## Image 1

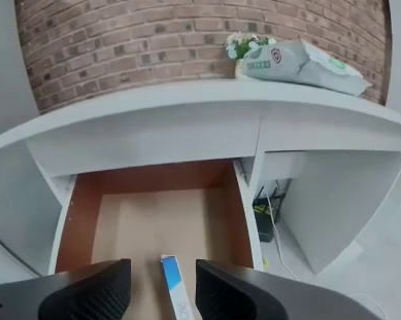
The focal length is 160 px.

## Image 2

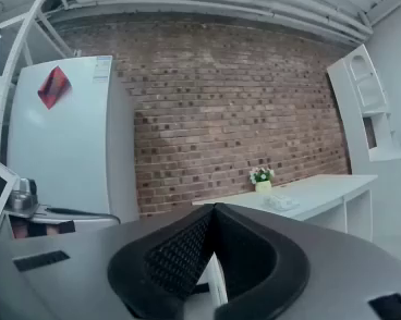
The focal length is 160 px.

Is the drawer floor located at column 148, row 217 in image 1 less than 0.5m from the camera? yes
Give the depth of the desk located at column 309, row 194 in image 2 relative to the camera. approximately 0.909m
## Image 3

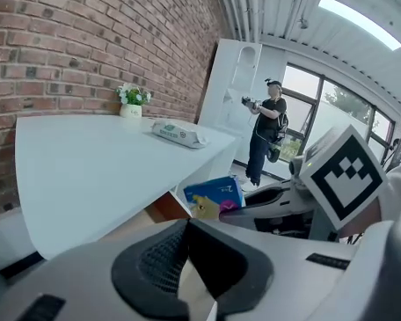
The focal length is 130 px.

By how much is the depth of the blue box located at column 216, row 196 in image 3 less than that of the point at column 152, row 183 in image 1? 0.107m
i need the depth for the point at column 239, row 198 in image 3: approximately 0.179m
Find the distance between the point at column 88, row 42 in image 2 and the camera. approximately 1.095m
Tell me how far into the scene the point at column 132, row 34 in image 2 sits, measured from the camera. approximately 1.157m
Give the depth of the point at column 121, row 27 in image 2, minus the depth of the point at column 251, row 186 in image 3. -0.985m
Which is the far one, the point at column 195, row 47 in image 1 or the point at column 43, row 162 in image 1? the point at column 195, row 47 in image 1
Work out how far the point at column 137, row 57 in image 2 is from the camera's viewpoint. approximately 1.170m
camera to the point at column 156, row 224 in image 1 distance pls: approximately 0.277m
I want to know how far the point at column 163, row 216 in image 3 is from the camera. approximately 0.428m
